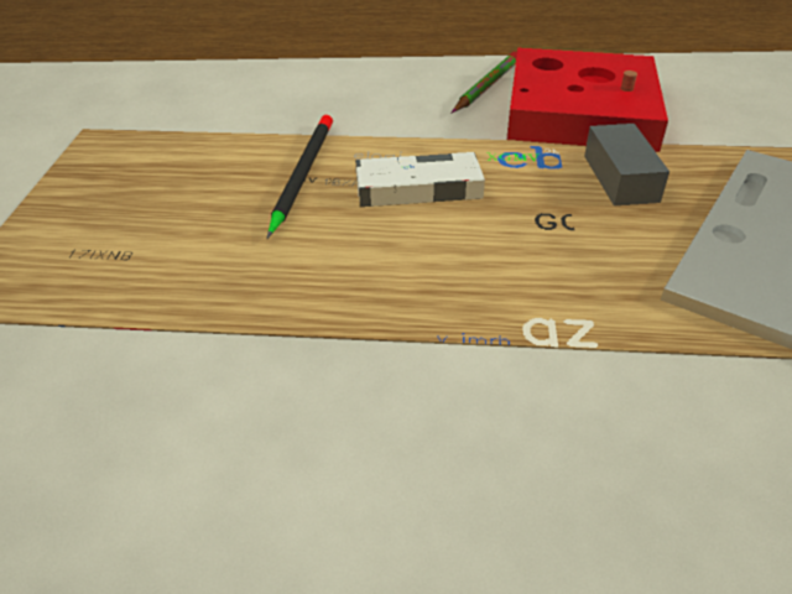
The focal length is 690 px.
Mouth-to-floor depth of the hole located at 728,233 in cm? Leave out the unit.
0.4
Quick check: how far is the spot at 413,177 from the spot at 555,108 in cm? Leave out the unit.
12.4
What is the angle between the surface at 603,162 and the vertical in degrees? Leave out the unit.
0
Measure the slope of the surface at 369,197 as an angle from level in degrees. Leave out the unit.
90
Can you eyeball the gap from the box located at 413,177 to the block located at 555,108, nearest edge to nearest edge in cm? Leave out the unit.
5.0
